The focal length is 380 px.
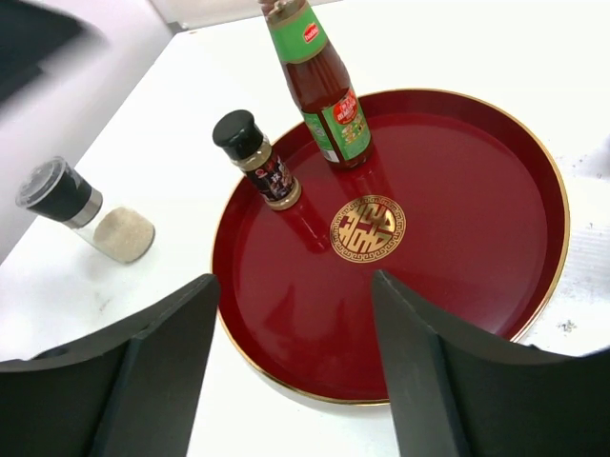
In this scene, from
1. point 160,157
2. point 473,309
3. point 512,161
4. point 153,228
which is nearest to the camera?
point 473,309

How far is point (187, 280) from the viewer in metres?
0.401

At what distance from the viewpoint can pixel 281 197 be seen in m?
0.377

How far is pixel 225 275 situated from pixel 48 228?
0.392 metres

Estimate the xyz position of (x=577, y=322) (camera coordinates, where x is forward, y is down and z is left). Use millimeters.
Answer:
(242, 59, -177)

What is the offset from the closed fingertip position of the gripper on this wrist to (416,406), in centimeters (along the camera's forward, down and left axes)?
(-5.8, 2.3, -3.2)

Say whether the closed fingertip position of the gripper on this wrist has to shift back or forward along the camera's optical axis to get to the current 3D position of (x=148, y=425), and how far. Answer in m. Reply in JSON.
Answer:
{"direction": "back", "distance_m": 0.065}

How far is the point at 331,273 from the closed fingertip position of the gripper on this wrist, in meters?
0.184

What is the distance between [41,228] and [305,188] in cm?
46.1

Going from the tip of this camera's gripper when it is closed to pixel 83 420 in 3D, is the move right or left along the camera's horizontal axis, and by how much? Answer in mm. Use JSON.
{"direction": "left", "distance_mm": 32}

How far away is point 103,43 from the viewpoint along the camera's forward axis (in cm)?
71.6

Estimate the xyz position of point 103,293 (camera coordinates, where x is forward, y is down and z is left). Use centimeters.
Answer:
(44.5, 7.4, 24.3)

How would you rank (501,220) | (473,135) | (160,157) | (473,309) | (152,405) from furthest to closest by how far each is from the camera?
(160,157) → (473,135) → (501,220) → (473,309) → (152,405)

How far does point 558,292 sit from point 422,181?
14.0cm

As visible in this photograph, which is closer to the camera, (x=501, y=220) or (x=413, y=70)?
(x=501, y=220)

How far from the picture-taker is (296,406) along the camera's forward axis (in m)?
0.288

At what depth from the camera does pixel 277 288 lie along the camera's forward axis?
0.345 m

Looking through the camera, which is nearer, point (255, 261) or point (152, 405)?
point (152, 405)

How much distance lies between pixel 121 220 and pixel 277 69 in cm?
30.0

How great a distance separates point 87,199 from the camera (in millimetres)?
387

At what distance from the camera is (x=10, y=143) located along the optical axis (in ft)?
2.024

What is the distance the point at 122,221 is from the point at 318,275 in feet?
0.796

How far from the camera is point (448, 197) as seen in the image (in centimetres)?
32.3

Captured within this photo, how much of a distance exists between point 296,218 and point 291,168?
71 millimetres

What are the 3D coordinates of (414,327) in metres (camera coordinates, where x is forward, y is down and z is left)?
(0.090, 0.023, -0.026)

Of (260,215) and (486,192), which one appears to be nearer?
(486,192)

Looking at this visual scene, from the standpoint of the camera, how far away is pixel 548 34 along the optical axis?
372 mm
